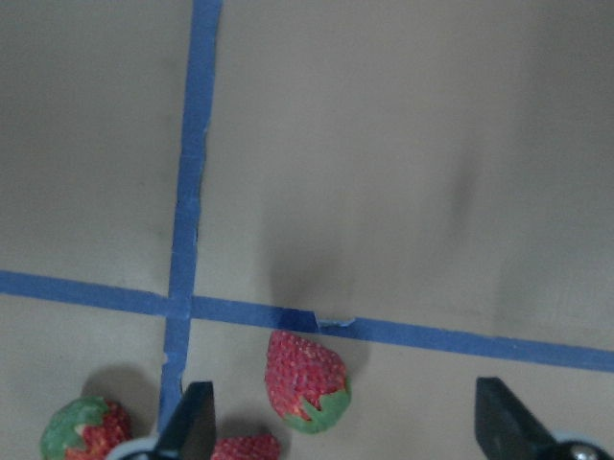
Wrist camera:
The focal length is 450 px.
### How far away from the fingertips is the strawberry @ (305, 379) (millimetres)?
About 15 millimetres.

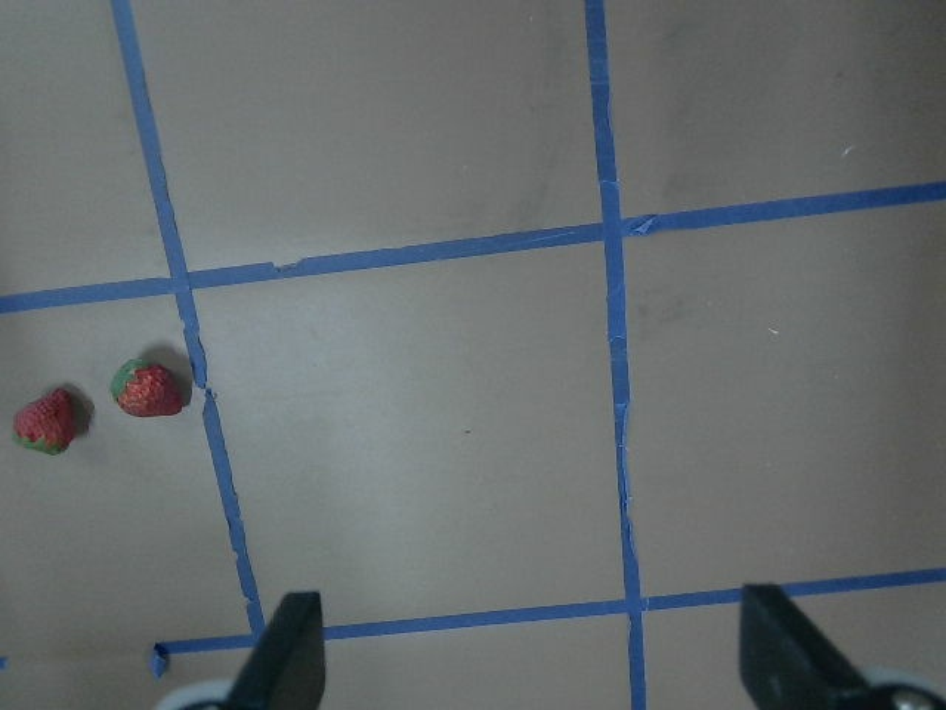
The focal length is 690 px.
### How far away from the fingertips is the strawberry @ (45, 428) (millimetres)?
About 335 millimetres.

